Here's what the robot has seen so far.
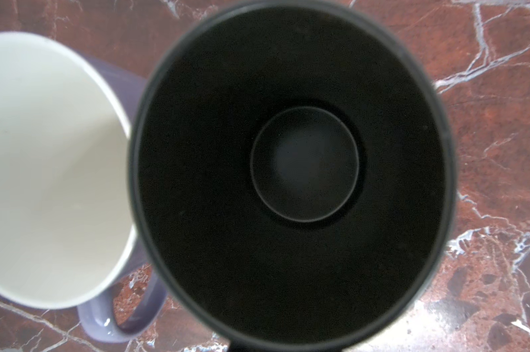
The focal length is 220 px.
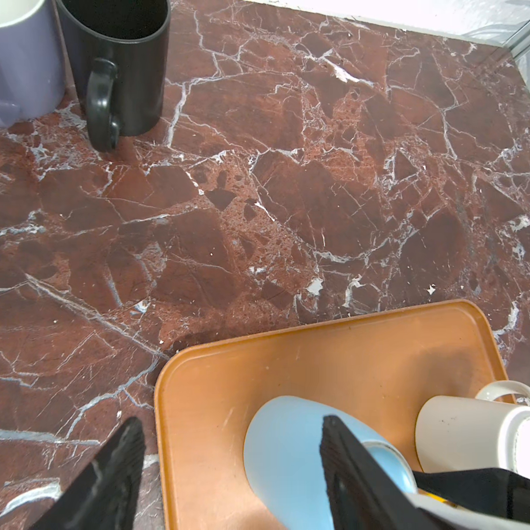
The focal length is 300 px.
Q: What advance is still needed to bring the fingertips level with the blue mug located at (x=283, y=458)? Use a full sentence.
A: Projected onto the approach axis, the distance from the fingertips to the blue mug located at (x=283, y=458) comes to 0.057m.
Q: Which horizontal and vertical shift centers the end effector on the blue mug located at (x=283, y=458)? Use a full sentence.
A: Depth aside, aligning with the blue mug located at (x=283, y=458) needs a move of 0.034m right and 0.103m down.
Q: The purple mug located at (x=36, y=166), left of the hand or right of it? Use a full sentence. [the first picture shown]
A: Relative to my fingers, the purple mug located at (x=36, y=166) is on my left.
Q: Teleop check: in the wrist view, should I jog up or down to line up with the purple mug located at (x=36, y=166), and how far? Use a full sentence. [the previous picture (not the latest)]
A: The TCP, moving up or down in the tool frame to center on the purple mug located at (x=36, y=166), needs to go 0.044m up.
